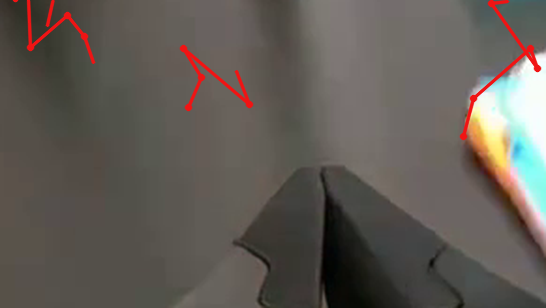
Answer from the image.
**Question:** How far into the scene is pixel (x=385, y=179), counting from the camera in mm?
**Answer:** About 445 mm.

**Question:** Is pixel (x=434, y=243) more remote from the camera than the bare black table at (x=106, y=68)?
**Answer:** No.

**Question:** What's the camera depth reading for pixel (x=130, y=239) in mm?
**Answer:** About 444 mm.

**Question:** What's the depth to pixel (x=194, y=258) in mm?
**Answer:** About 432 mm.

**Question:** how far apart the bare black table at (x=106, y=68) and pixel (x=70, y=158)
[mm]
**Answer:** About 92 mm.

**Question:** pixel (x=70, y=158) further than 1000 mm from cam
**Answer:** No.

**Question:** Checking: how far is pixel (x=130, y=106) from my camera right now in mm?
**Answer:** About 507 mm.

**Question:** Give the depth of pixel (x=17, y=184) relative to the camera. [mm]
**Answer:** About 480 mm.

